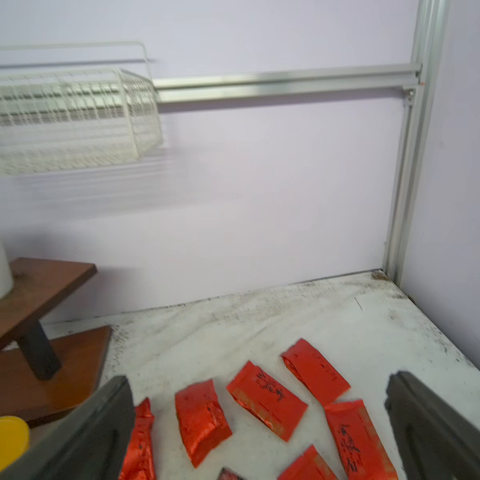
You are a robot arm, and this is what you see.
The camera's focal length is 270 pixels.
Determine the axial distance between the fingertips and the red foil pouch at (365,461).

10.1 cm

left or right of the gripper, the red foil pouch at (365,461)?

right

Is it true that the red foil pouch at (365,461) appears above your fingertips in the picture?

no

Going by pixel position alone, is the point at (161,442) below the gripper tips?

yes

